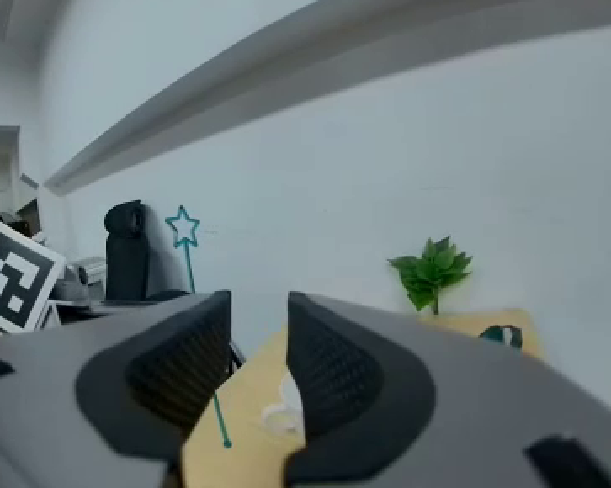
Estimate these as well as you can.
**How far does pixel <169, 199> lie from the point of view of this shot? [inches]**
Estimated at 39.3 inches.

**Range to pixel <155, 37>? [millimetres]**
Maybe 577 millimetres.

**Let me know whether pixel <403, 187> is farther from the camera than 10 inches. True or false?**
True

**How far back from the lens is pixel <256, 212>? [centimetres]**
About 81.4 centimetres.

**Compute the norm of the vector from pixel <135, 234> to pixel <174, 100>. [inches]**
Around 25.2 inches, point to point.

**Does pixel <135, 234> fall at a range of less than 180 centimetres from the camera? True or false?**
True

